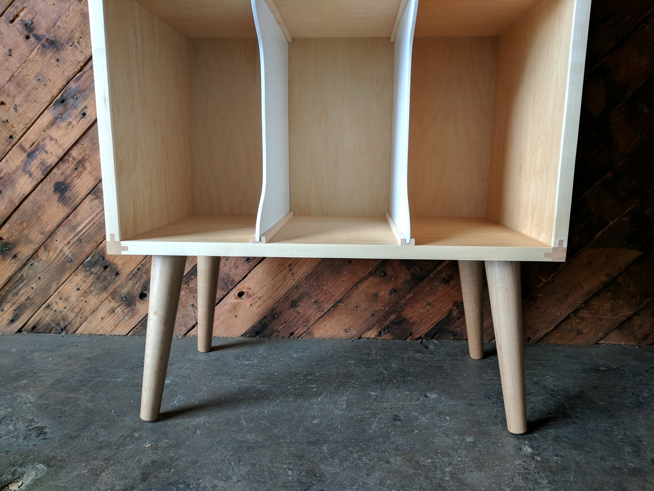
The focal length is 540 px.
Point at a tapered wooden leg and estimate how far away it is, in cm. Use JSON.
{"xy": [508, 338], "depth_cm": 75.6}
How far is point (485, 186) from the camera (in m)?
0.97
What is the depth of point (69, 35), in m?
1.04
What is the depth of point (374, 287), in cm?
110.1
